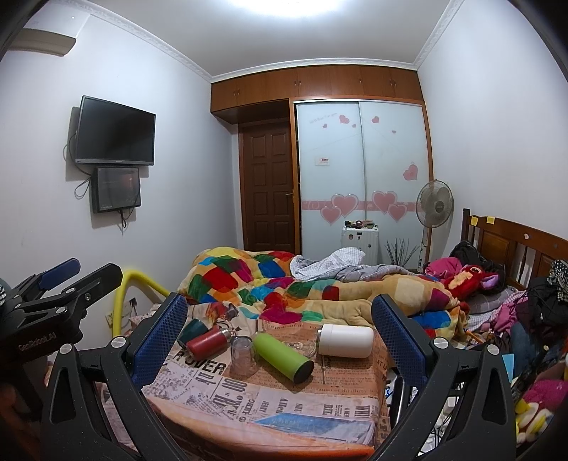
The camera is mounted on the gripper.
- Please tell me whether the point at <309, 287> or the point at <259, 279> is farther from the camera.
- The point at <259, 279> is more distant.
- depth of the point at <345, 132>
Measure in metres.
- I'd estimate 2.09 m.
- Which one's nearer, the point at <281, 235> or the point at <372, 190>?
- The point at <372, 190> is the nearer one.
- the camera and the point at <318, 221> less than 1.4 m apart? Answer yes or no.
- no
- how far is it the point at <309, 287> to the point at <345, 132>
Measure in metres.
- It's about 1.81 m.
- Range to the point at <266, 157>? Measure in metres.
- It's about 2.97 m away.
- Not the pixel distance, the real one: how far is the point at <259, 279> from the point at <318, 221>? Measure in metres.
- Close to 1.34 m.
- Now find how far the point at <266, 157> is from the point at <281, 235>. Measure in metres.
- They're about 1.13 m apart.
